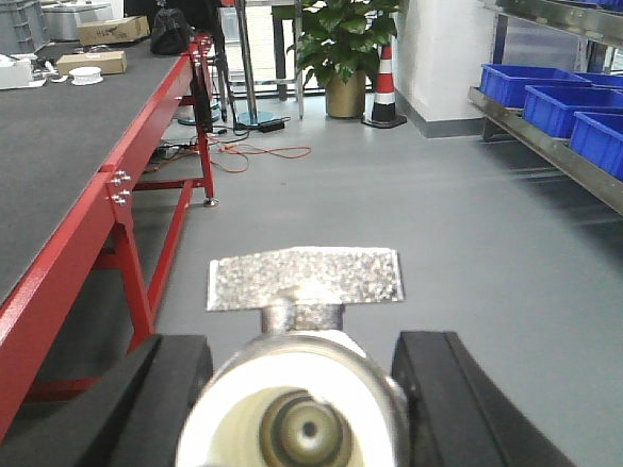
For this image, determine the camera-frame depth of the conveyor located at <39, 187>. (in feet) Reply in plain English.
Seen from the camera, the conveyor located at <39, 187> lies at a depth of 3.4 feet.
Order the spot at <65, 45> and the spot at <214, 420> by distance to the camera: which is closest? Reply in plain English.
Between the spot at <65, 45> and the spot at <214, 420>, the one more in the foreground is the spot at <214, 420>.
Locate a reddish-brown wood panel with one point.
I don't see a reddish-brown wood panel.
